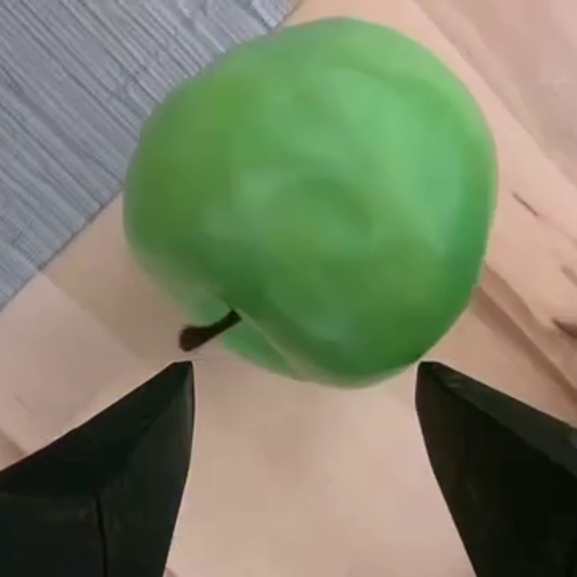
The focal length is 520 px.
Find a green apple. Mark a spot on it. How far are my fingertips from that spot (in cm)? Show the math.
Where the fingertips would meet: pixel (316, 381), depth ≈ 10.9 cm
Green apple: pixel (311, 178), depth ≈ 9.4 cm
Ahead = object depth - fingertip depth = 9.4 - 10.9 = -1.5 cm
Right of the fingertips ≈ -0.2 cm
Down from the fingertips ≈ -3.9 cm
Total distance = sqrt(ahead^2 + right^2 + down^2) = sqrt((-1.5)^2 + (-0.2)^2 + (-3.9)^2) = 4.2 cm
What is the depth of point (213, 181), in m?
0.096
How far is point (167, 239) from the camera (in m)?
0.102
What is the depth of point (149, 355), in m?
0.162
